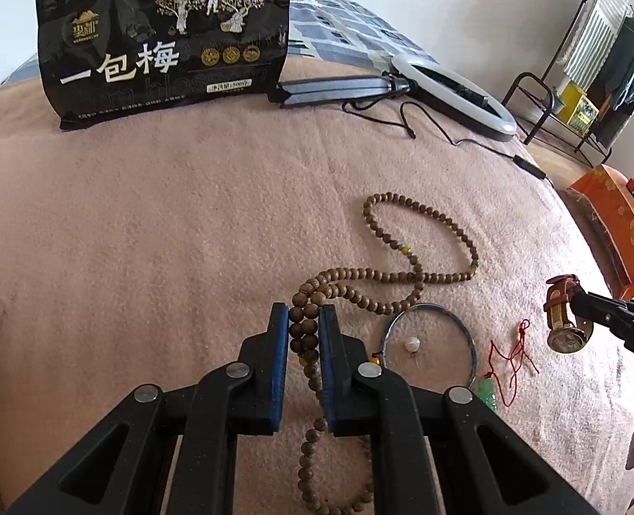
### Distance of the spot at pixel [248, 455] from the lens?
11.3 cm

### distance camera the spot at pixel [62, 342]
11.0 cm

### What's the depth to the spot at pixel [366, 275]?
18.1 cm

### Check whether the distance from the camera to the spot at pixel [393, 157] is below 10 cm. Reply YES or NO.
NO

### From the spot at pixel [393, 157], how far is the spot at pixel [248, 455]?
26.1 cm

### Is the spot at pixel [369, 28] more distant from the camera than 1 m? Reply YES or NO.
NO

